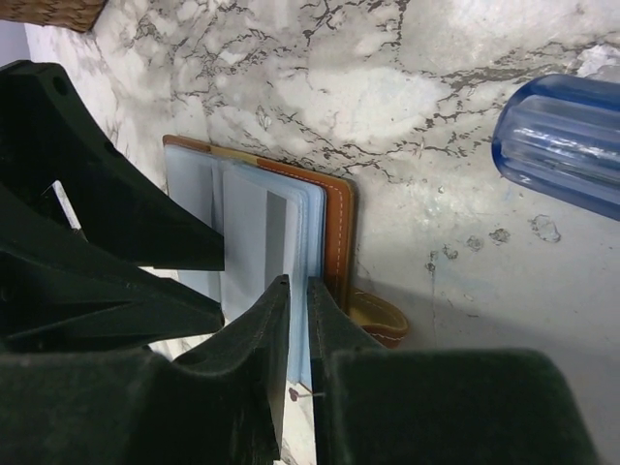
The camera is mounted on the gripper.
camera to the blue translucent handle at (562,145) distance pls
The distance between the camera and the blue translucent handle at (562,145) comes out to 7.1 centimetres.
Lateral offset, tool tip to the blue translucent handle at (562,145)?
The sideways correction needed to align the end effector with the blue translucent handle at (562,145) is 5.3 centimetres right.
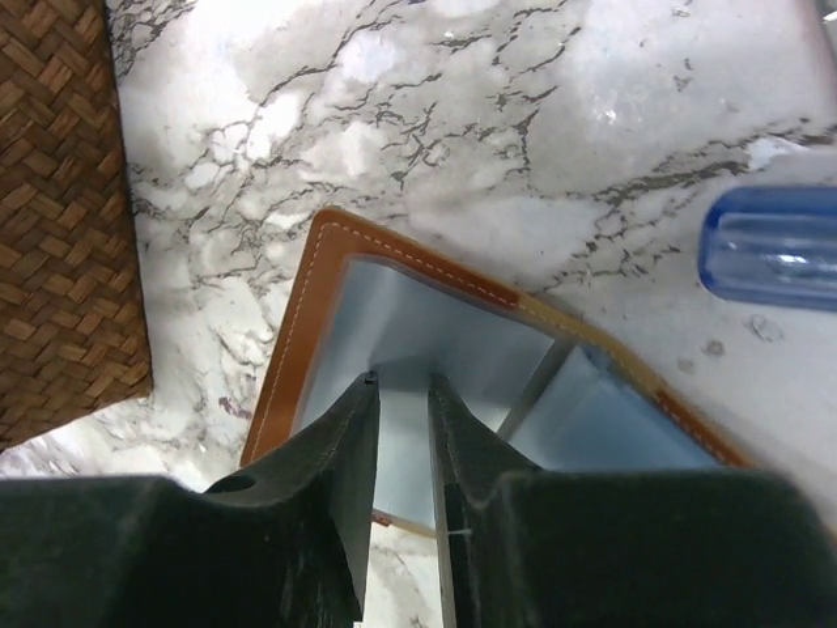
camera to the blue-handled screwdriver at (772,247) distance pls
The distance between the camera and the blue-handled screwdriver at (772,247) comes out to 9.4 centimetres.
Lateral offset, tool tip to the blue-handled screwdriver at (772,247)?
The sideways correction needed to align the end effector with the blue-handled screwdriver at (772,247) is 7.1 centimetres right.
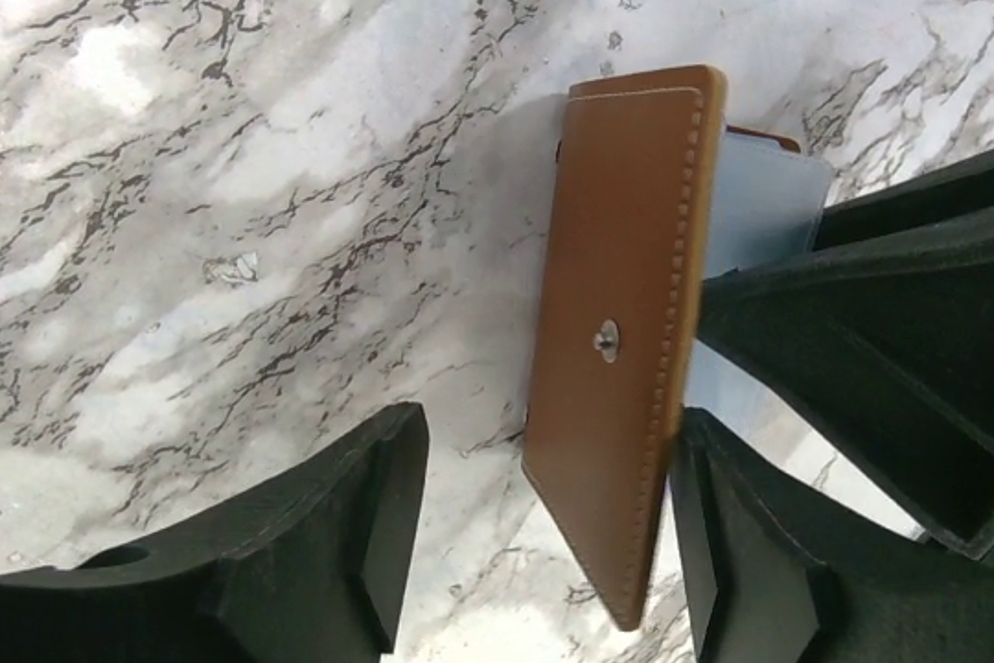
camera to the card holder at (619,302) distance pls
The distance between the camera and the card holder at (619,302) comes out to 15.5 centimetres.
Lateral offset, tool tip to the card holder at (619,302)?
The sideways correction needed to align the end effector with the card holder at (619,302) is 1.5 centimetres right.
